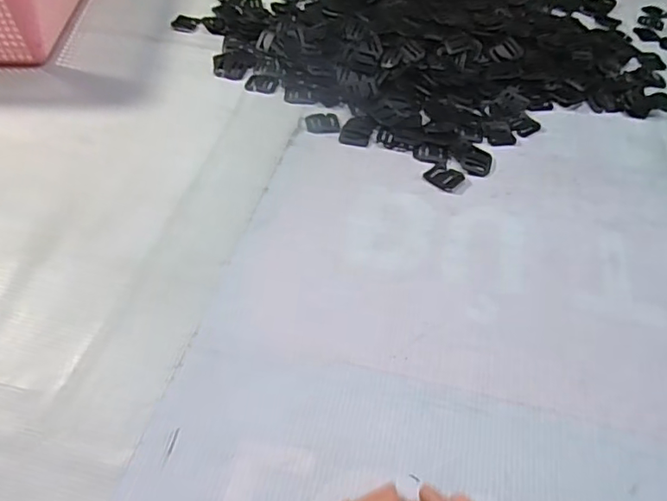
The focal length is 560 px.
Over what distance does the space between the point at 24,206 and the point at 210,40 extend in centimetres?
32.7

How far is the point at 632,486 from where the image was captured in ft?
1.16

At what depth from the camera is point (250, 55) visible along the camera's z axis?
687mm

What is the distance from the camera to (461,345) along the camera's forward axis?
1.386ft

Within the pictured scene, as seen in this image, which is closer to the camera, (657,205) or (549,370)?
(549,370)

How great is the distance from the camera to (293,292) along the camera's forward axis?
0.45 m

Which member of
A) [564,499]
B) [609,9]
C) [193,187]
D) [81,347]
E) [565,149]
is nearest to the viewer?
[564,499]

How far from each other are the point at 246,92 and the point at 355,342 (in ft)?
1.14

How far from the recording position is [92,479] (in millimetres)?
342

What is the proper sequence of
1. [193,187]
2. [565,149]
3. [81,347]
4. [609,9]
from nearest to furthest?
[81,347]
[193,187]
[565,149]
[609,9]

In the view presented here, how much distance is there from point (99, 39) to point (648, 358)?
68.6cm

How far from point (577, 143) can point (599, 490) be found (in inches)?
14.78

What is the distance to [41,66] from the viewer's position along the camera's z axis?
0.65 metres

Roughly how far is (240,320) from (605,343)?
276mm

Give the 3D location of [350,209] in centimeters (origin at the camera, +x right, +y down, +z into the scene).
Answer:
(1.5, -3.8, 51.6)

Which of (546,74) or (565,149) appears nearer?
(565,149)

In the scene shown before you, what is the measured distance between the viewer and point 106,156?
0.55 m

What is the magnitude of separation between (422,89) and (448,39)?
0.292ft

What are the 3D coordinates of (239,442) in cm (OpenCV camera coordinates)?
(-6.1, 12.5, 36.6)

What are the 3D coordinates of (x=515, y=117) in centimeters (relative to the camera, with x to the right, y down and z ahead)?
(20.1, -14.6, 62.2)

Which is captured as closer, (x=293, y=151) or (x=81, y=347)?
(x=81, y=347)

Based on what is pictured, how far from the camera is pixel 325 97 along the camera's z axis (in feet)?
2.10

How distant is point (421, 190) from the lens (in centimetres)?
54.0
